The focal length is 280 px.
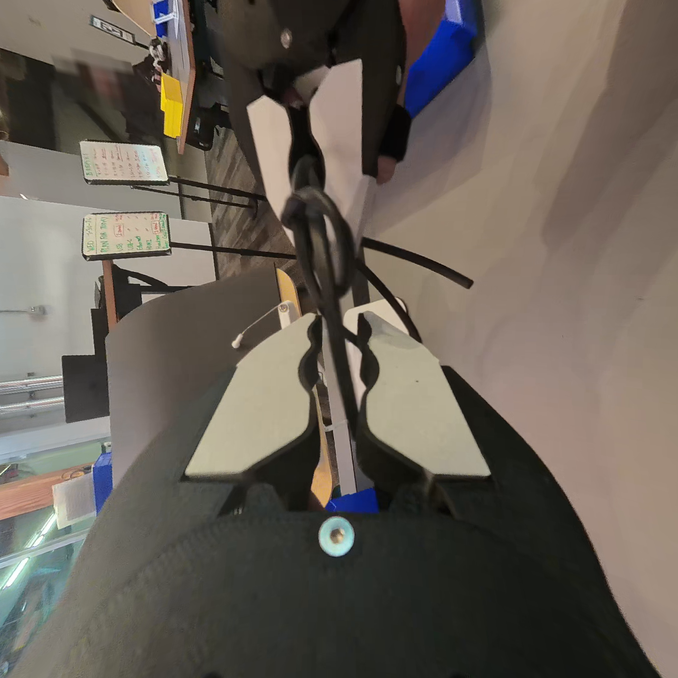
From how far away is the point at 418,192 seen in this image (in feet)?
1.296

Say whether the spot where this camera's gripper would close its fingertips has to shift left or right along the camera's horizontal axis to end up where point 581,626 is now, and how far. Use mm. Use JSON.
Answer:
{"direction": "right", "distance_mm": 34}

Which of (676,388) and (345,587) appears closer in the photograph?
(345,587)

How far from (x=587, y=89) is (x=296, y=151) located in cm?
28.1

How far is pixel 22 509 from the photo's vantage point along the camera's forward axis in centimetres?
181.1

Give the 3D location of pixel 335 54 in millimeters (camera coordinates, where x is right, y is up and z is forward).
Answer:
(-1, 122, 122)

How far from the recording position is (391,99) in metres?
0.116

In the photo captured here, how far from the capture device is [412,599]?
0.042 m

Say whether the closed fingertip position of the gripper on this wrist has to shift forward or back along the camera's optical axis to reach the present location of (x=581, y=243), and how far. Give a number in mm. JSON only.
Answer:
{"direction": "forward", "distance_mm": 112}

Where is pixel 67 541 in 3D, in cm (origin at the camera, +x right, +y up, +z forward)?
(-269.2, -201.3, 282.2)

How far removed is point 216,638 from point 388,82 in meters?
0.164

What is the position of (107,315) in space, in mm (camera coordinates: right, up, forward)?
(-1044, 106, 1285)

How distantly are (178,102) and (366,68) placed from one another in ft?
8.276

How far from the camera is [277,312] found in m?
0.389

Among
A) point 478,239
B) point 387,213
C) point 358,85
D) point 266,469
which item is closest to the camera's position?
point 266,469

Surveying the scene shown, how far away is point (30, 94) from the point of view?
15.699 ft

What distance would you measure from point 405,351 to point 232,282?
373 millimetres

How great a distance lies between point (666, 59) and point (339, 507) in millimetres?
597

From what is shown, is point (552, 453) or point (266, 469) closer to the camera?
point (266, 469)

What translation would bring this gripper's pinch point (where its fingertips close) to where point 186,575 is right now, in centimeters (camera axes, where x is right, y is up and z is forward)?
(-2.4, -4.7, -9.8)

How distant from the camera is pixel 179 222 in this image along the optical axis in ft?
14.094

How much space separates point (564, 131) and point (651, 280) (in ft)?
0.502

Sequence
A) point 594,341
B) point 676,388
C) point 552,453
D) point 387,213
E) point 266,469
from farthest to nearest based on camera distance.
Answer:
point 387,213
point 552,453
point 594,341
point 676,388
point 266,469

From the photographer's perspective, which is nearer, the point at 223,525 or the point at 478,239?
the point at 223,525

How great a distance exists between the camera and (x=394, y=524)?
5.1 centimetres

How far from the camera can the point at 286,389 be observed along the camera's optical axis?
8.4 cm

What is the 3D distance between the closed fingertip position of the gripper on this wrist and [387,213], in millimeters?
363
